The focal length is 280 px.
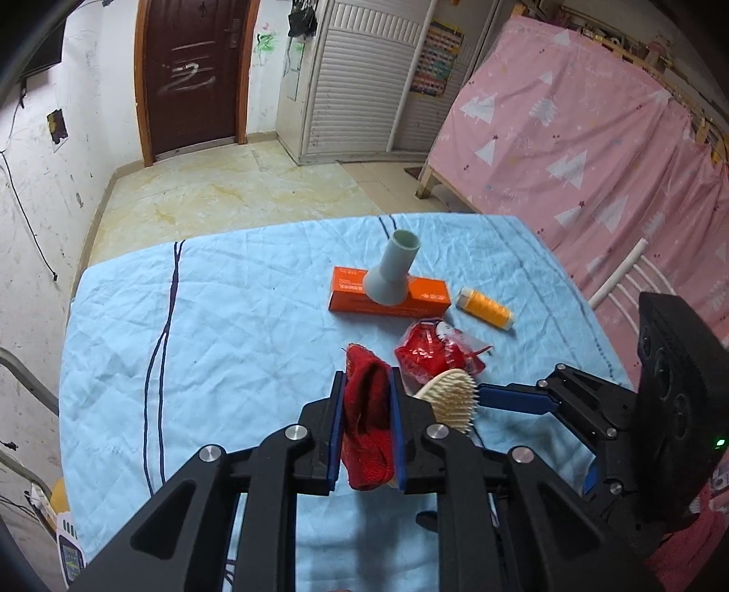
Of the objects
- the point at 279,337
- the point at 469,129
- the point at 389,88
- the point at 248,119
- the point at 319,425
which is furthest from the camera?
the point at 248,119

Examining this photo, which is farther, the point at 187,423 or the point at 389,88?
the point at 389,88

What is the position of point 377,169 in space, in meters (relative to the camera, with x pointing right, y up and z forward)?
(0.081, 1.084, 1.960)

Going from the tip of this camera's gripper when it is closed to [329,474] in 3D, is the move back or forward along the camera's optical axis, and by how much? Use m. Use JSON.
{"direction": "back", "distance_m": 0.063}

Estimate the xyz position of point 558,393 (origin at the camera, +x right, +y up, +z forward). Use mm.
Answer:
(125, -54, 144)

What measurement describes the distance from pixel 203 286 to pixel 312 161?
1.955 metres

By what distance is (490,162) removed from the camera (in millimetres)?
1269

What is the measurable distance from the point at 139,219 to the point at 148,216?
6.6cm

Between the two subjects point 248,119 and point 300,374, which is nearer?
point 300,374

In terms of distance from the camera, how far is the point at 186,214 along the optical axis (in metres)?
1.285

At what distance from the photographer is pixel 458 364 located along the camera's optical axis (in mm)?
164

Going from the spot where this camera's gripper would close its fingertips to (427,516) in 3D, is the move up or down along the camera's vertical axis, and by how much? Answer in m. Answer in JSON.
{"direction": "down", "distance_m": 0.089}

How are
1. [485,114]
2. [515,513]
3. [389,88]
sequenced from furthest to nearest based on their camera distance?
1. [389,88]
2. [485,114]
3. [515,513]

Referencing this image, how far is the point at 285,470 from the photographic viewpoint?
2.47 inches

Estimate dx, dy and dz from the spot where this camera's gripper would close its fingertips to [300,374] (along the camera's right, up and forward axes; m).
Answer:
(-0.042, -0.007, 0.043)

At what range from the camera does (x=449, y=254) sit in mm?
281

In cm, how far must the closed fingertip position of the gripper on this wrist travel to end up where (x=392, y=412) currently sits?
3.6

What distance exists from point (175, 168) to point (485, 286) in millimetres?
2260

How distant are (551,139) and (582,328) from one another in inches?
51.43

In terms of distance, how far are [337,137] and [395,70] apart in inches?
26.36

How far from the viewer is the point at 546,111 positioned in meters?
0.927

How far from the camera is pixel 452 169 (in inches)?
58.11

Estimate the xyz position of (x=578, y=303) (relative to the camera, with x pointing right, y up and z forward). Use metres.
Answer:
(0.289, 0.009, 0.300)

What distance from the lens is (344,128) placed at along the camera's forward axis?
1.680m

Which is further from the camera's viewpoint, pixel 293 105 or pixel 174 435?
pixel 293 105

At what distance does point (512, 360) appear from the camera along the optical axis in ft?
0.720

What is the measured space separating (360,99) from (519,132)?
1.077 m
